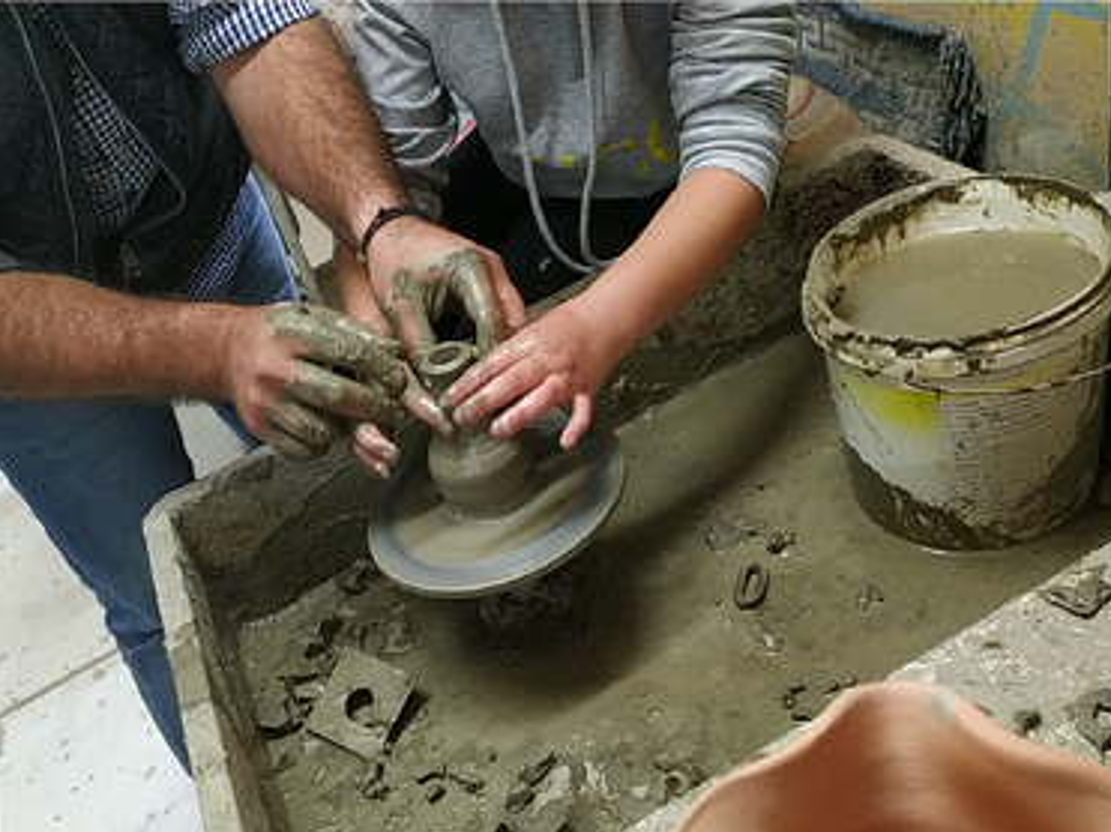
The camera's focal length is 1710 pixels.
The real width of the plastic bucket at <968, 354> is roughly 0.3 metres.
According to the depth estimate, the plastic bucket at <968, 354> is 1.5 metres from the camera.
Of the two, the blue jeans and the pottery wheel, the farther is the blue jeans.
